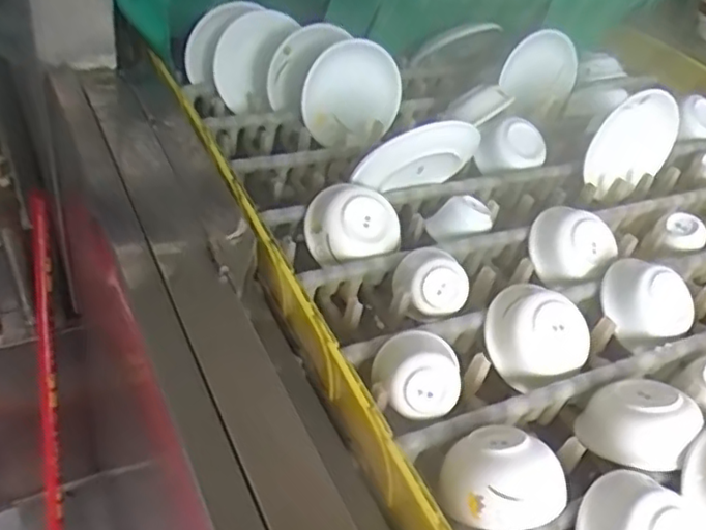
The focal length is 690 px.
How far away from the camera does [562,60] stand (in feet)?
3.53

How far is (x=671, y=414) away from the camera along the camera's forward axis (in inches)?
23.44

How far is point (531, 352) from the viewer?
0.67 meters

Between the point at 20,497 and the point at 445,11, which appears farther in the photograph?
the point at 20,497

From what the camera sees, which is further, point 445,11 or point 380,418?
point 445,11

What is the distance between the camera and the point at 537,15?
1170 millimetres

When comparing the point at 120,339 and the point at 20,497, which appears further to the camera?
the point at 20,497

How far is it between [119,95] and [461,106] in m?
0.45

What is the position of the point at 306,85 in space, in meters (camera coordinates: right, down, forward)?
(-0.062, -0.242, 0.926)

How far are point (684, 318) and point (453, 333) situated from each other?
261 mm

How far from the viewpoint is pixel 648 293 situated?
72.5 cm

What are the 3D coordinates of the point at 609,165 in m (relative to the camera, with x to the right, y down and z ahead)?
(0.354, -0.138, 0.950)

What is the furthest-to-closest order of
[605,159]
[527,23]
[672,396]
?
1. [527,23]
2. [605,159]
3. [672,396]

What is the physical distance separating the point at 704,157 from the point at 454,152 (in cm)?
45.7

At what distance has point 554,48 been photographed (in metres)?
1.06

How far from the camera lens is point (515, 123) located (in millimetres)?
955

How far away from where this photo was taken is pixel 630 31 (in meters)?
1.37

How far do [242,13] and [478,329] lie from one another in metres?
0.56

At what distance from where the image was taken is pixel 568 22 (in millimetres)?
1223

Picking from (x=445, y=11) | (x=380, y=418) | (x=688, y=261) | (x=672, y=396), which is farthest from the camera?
(x=445, y=11)

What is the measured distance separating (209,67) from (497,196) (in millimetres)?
458

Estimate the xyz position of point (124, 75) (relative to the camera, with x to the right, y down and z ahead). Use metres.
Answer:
(-0.292, -0.243, 0.881)

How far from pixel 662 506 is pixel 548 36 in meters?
0.76
